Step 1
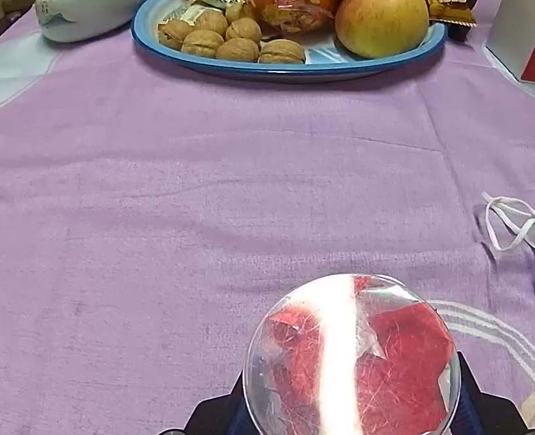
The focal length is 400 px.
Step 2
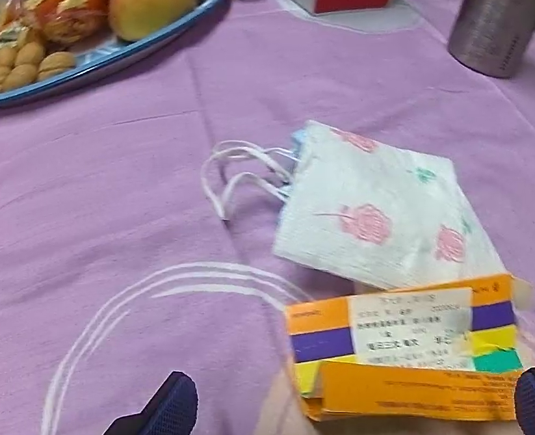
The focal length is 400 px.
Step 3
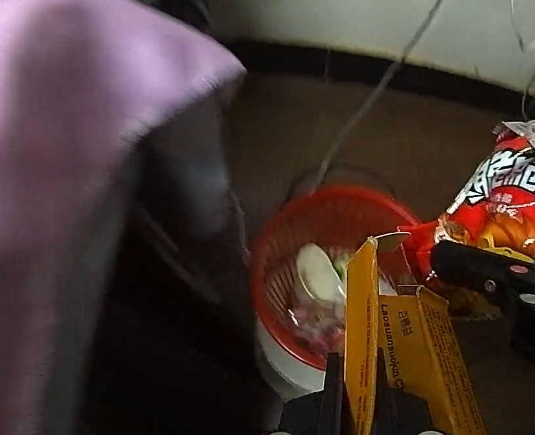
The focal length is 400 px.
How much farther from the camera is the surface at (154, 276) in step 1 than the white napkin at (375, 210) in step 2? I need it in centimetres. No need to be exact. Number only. 4
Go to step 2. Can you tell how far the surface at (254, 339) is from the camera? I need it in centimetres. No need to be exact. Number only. 17
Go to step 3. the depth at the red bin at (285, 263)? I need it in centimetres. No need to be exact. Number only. 50
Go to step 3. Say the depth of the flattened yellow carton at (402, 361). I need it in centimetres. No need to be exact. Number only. 12
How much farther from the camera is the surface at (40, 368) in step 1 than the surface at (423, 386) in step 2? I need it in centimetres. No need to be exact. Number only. 3
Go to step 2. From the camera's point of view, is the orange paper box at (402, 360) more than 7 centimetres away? Yes
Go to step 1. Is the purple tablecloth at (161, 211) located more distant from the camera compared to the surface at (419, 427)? Yes
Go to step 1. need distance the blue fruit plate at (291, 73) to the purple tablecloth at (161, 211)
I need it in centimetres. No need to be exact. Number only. 14
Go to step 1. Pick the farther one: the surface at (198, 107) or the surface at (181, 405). surface at (198, 107)
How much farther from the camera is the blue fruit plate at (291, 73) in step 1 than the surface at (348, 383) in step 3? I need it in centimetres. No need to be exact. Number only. 18
